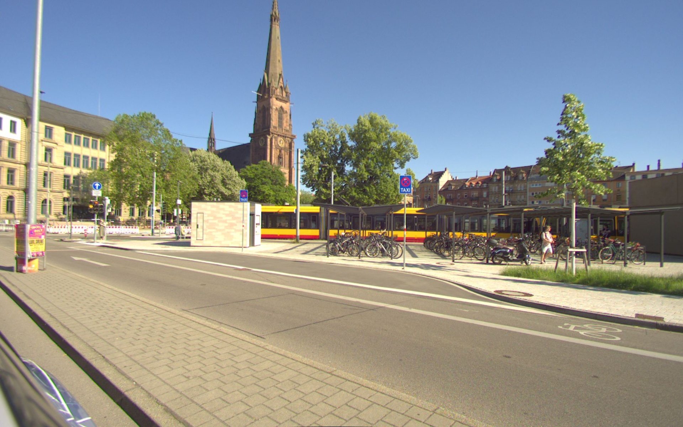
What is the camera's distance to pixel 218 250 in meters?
20.5

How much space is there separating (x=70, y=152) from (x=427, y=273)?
266ft

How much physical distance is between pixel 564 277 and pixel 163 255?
663 inches

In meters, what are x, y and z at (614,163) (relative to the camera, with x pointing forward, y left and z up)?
(11.69, -9.16, 1.56)

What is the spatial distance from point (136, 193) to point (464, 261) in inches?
2705

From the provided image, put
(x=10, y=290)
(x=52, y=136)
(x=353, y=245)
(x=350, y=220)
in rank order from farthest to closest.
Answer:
(x=52, y=136)
(x=350, y=220)
(x=353, y=245)
(x=10, y=290)

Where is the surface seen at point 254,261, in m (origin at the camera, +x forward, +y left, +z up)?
(15.20, 3.52, -2.02)

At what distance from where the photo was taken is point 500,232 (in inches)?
1237

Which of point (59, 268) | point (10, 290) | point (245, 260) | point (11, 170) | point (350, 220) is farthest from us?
point (11, 170)

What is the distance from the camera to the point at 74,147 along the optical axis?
70152 mm

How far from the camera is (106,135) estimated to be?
6345 centimetres

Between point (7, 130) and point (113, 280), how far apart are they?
73200mm

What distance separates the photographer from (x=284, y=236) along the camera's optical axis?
33.5 m

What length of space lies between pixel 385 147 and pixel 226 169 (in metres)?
35.6

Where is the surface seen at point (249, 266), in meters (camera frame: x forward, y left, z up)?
(13.13, 3.19, -1.94)

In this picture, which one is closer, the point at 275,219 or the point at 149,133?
the point at 275,219

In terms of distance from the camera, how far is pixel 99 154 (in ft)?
247

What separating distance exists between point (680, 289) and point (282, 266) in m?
11.7

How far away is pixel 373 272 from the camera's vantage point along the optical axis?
11417 mm

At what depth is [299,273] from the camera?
1140 cm

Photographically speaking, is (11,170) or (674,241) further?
(11,170)

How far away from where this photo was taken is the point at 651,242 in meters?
22.1

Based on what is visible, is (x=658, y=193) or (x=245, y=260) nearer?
(x=245, y=260)
